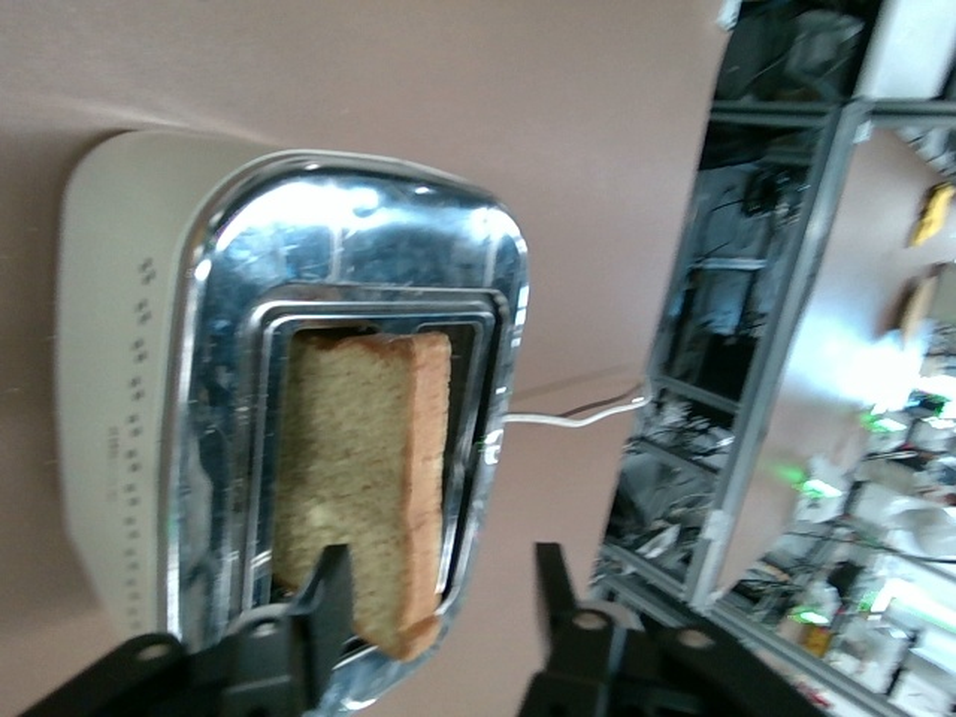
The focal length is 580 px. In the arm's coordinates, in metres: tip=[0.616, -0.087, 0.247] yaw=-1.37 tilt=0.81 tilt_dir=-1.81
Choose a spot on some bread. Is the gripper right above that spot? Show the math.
Bread: at (366, 484)
Where the gripper would land: (345, 491)
Offset right in the picture ≈ 0.005 m
Offset up in the picture ≈ 0.004 m
Picture right, in the arm's axes = (cos(yaw), sin(yaw)) = (cos(-1.37), sin(-1.37)) = (0.199, -0.980)
Picture up, in the arm's axes = (-sin(yaw), cos(yaw)) = (0.980, 0.199)
Move = offset right * picture right + offset up * picture up = 0.005 * (0.199, -0.980) + 0.004 * (0.980, 0.199) = (0.005, -0.004) m
Target = tip + move = (0.616, -0.087) + (0.005, -0.004) = (0.621, -0.091) m
Length of the move = sqrt(0.005^2 + (-0.004)^2) = 0.006 m
Lined up (within 0.02 m)? 0.006 < 0.02, so yes
